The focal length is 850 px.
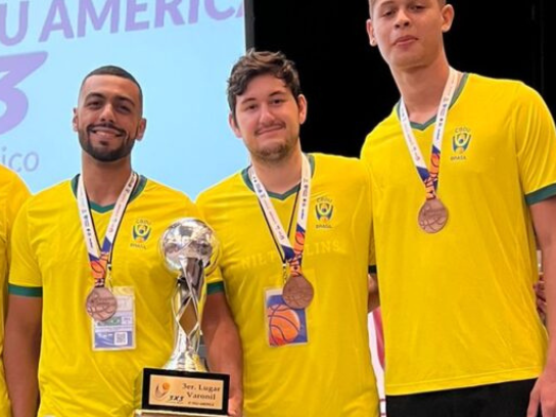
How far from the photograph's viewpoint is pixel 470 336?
192 centimetres

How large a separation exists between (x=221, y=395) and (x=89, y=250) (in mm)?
526

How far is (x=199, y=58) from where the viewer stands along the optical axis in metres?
3.51

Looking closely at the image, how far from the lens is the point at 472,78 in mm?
2109

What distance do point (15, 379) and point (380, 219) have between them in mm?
1019

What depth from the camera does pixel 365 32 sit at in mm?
3800

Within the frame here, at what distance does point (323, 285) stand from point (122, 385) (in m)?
0.54

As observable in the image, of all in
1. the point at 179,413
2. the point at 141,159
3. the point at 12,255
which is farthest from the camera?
the point at 141,159

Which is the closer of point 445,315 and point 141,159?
point 445,315

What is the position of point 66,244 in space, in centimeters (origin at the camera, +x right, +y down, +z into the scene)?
(-53, 9, 213)

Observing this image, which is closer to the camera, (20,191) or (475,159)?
(475,159)

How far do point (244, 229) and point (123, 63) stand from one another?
1.67 metres

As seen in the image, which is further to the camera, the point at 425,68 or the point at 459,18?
the point at 459,18

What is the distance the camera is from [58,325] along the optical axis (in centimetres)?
210

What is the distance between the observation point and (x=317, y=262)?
6.77 feet

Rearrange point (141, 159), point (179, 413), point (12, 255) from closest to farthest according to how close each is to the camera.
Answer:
1. point (179, 413)
2. point (12, 255)
3. point (141, 159)

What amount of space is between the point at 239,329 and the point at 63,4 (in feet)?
6.71

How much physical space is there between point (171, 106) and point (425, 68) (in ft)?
5.40

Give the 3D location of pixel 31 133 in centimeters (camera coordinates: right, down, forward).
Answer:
(-103, -31, 355)

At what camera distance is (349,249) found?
2090mm

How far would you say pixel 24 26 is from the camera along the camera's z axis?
3.59 m

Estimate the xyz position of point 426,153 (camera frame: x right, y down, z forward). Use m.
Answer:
(0.35, -0.13, 2.03)

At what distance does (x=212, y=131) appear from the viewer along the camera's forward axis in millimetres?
3484
